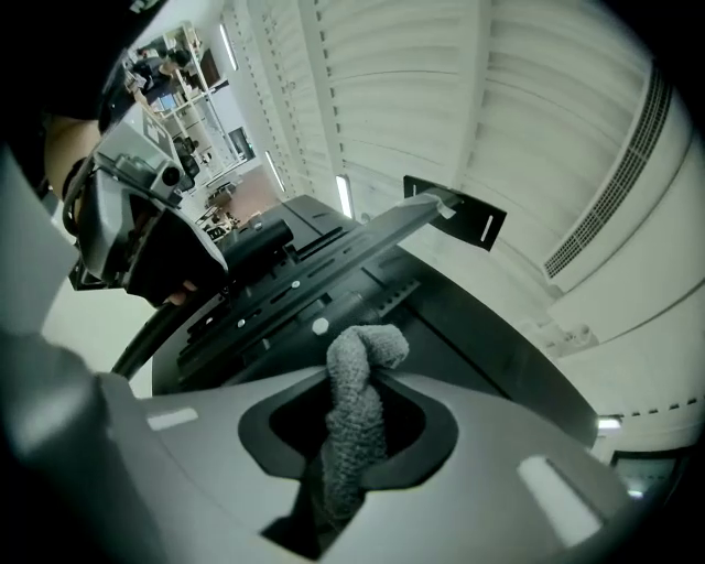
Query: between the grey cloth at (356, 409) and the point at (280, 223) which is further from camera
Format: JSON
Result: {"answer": "point at (280, 223)"}
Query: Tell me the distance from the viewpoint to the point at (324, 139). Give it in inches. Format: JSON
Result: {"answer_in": 71.9}
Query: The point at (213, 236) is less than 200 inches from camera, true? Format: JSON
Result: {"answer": true}
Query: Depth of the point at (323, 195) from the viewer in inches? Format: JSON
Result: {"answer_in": 131.3}
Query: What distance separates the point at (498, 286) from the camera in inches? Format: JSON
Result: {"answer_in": 52.7}
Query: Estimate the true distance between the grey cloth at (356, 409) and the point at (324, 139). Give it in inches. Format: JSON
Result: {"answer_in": 105.8}
